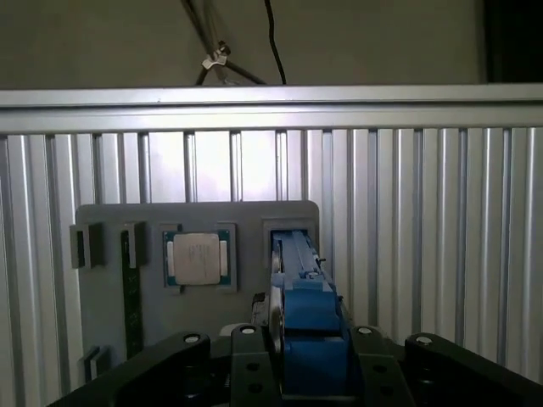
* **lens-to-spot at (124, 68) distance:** 103.6 cm.
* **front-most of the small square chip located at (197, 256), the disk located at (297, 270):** The disk.
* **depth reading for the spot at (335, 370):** 11.3 cm.
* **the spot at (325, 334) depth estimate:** 12.1 cm.
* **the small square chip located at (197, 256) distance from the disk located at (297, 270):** 12.8 cm.
